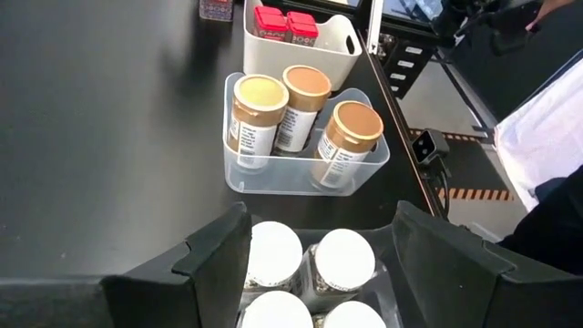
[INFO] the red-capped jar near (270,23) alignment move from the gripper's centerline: Left 0.050 m and up 0.111 m
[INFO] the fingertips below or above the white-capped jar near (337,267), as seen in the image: Above
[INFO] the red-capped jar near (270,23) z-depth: 0.468 m
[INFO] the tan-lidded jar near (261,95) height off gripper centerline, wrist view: Up 0.021 m
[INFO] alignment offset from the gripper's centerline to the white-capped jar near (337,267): Right 0.022 m and down 0.090 m
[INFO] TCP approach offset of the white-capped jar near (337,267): 0.085 m
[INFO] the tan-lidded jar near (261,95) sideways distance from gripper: Left 0.045 m
